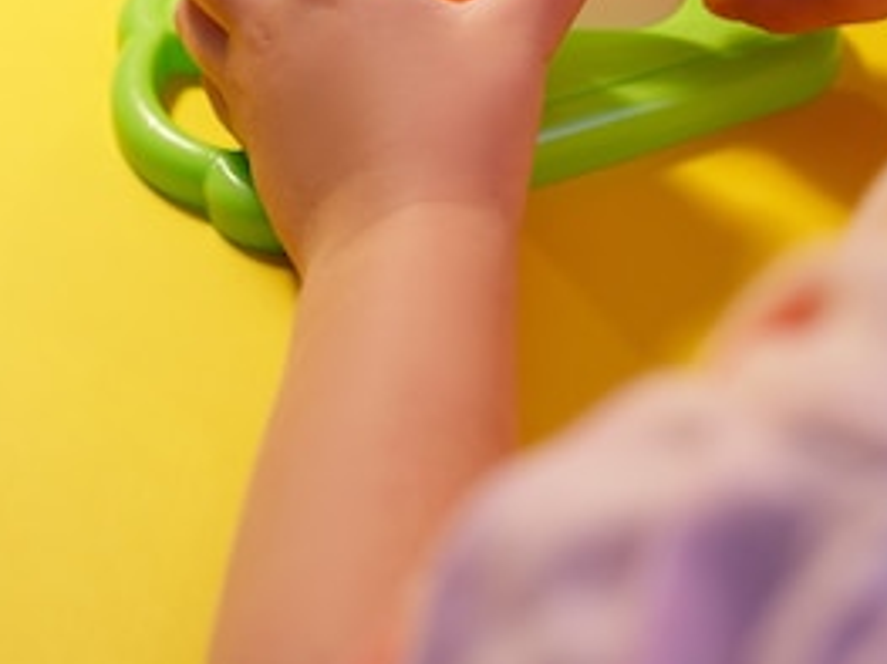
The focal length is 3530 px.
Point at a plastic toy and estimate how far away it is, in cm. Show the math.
Pixel: (578, 92)
Edge pixels: (112, 126), (834, 45)
Apparent span = √((834 - 112)² + (126 - 45)²) = 727 px
True span ≈ 13.4 cm
Distance = focal length · true span / apparent span = 3530 · 13.4 / 727 = 65.1 cm
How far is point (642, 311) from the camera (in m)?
0.620
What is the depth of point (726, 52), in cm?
65.6
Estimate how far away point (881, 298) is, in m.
0.428
